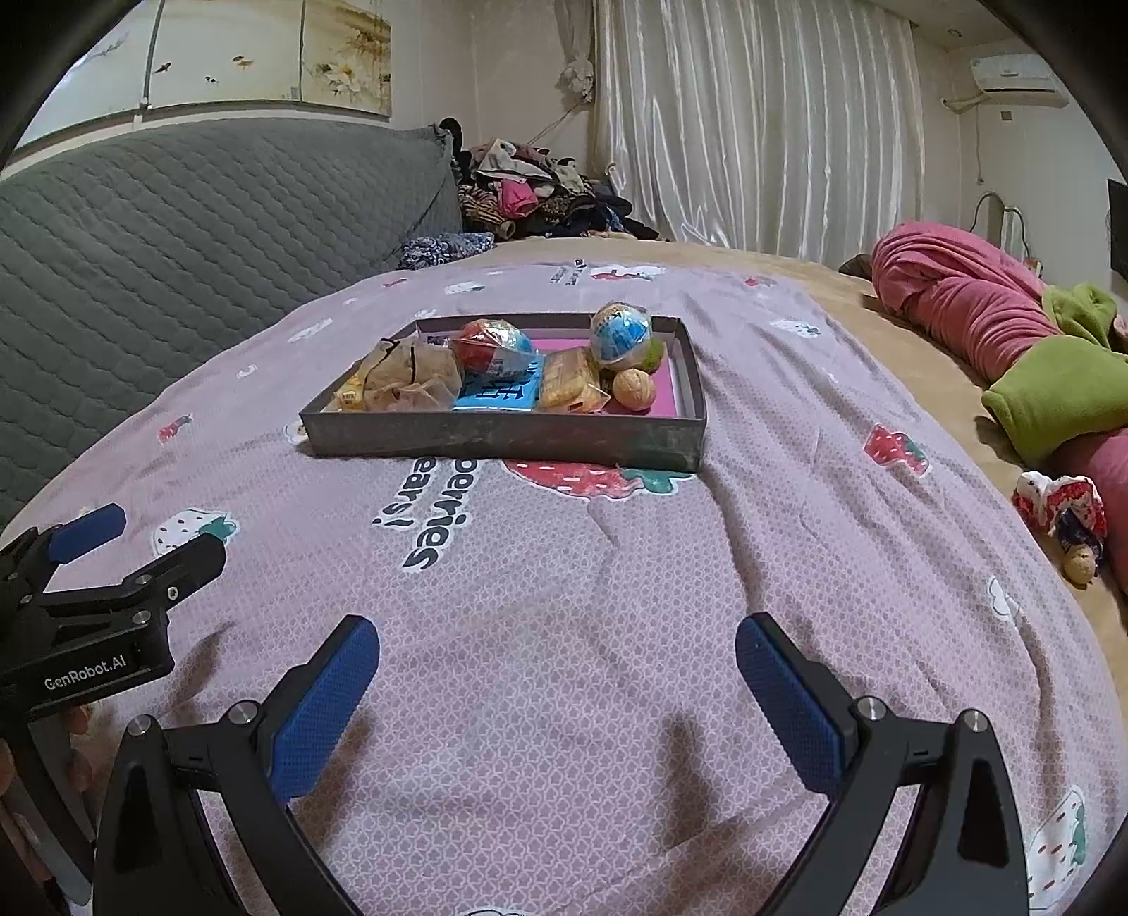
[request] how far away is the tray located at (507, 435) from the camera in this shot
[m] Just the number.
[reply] 0.277
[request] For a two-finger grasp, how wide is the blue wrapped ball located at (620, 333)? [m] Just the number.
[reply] 0.048
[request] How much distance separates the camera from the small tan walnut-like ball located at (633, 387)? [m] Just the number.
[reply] 0.304
